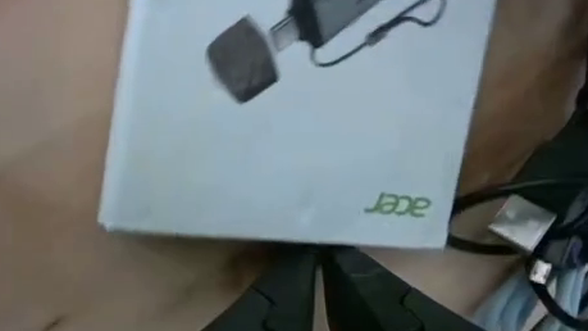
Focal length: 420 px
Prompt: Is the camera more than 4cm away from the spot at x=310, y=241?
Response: Yes

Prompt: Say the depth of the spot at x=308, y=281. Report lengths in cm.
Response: 7.7cm

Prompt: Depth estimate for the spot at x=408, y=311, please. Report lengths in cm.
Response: 6.5cm

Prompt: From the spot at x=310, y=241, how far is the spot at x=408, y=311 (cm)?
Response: 3.5cm

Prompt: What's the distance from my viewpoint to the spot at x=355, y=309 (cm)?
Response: 7.3cm

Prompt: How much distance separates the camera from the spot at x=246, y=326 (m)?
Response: 0.059m

